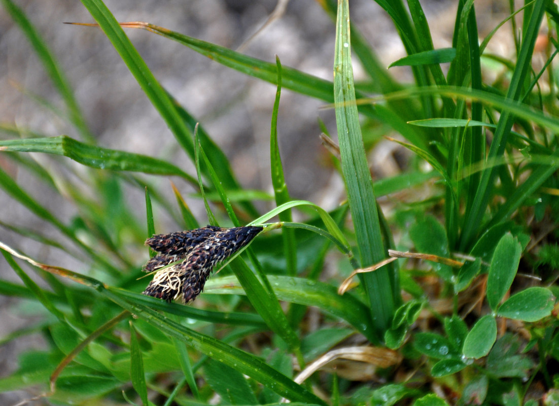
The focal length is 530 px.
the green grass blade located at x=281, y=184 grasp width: 0.003 m
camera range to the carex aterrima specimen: 0.090 m
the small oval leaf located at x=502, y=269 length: 0.015 m
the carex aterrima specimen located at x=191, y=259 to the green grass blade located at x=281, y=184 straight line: 0.037 m
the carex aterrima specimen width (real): 0.011 m
